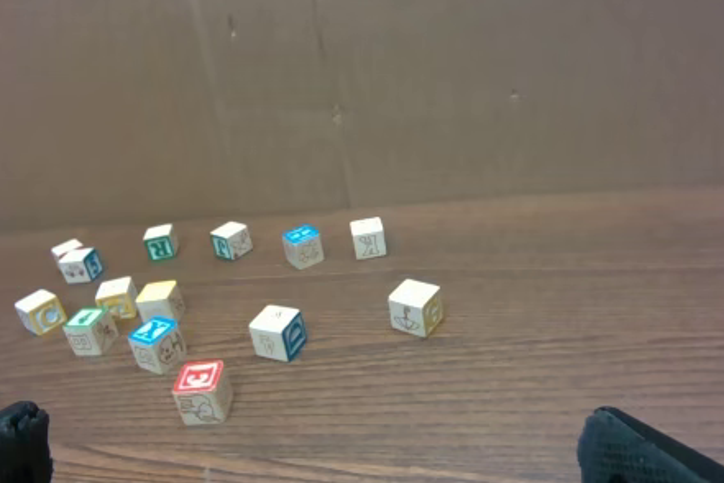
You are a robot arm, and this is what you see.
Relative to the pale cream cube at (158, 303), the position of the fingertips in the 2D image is lower.
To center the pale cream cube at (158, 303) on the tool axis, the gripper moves 6 inches left and 7 inches down.
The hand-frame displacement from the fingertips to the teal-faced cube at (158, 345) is 5 inches left, 7 inches down and 11 inches forward.
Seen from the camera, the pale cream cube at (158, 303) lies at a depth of 19 inches.
